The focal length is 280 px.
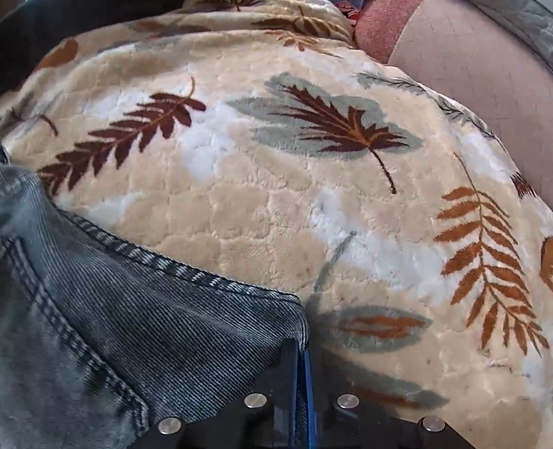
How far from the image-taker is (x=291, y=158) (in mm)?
184

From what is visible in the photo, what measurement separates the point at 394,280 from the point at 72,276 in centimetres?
16.9

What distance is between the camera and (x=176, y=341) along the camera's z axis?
0.099m

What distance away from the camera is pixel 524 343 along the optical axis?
0.382 ft

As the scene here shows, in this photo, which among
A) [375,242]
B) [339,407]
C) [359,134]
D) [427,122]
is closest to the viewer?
[339,407]

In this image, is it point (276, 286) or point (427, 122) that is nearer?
point (276, 286)

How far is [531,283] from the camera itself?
16.1 centimetres

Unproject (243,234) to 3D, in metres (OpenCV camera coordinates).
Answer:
(-0.017, 0.005, 0.148)

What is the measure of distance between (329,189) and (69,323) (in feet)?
0.531

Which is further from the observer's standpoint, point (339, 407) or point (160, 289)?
point (160, 289)

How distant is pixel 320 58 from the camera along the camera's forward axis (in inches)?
11.64

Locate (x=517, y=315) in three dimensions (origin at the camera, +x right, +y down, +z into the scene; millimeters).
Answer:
(175, 57, 135)

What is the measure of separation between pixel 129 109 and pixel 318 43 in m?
0.274

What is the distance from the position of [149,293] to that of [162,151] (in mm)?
105

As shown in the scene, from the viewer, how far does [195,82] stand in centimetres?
22.2

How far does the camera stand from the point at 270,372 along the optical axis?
0.085 m

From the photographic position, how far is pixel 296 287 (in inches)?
5.40
